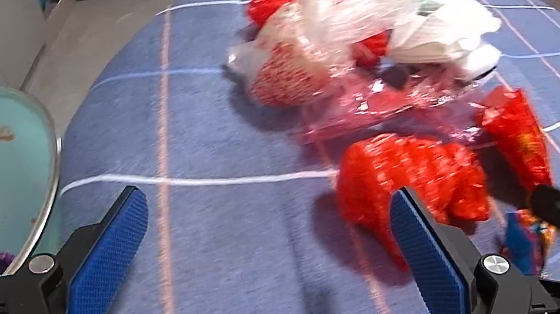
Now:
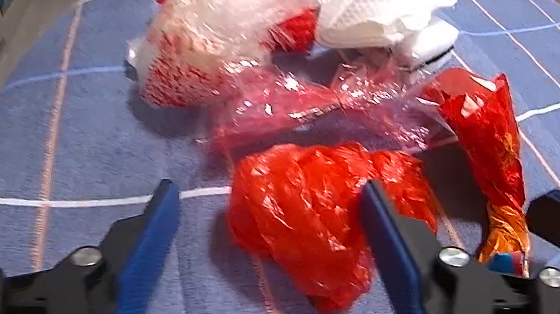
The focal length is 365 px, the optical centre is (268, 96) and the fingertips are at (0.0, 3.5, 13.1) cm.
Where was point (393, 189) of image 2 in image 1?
[462, 173]
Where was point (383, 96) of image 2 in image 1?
[445, 101]
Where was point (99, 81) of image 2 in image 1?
[199, 80]
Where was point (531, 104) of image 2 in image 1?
[559, 117]
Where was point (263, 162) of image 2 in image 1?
[374, 146]
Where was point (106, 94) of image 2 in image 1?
[207, 92]
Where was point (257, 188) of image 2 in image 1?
[370, 166]
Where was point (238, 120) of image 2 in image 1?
[335, 115]
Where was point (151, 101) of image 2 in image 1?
[256, 98]
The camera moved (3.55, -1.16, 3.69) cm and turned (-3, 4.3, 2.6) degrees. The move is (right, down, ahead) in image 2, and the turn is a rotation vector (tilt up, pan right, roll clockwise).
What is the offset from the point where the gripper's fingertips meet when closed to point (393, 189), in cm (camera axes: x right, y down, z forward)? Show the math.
Same point in image 1: (462, 173)
Lens distortion: noticeable, but triangulation still works here
With the camera's turn undone = (462, 173) rotated by (3, -4.3, -2.6) degrees = (429, 143)
Shift in y = 143 - 189 = -46 px
Pixels from centre = 143 - 96 = 47 px
Depth = (focal length * move down - pixels from centre * move ahead) / shift = (365 * (-1.16) - 47 * 3.69) / (-46) = (-423.4 - 173.43) / (-46) = -596.83 / (-46) = 13.0 cm
Right of the camera ≈ 4.8 cm
Down from the camera ≈ 3.5 cm
From the fingertips = (right, down, depth) - fingertips = (4.8, 3.5, 13.0) - (0.0, 3.5, 13.1) = (4.8, 0.0, -0.1) cm
Would the fingertips close on that exact spot? maybe
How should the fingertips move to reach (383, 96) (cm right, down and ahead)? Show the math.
Same point in image 1: (445, 101)
Lens distortion: too large to triangulate
Depth ≈ 17.4 cm
Right of the camera ≈ 5.7 cm
Down from the camera ≈ 0.0 cm
From the fingertips = (right, down, depth) - fingertips = (5.7, 0.0, 17.4) - (0.0, 3.5, 13.1) = (5.7, -3.5, 4.3) cm
Would the fingertips close on that exact spot? no
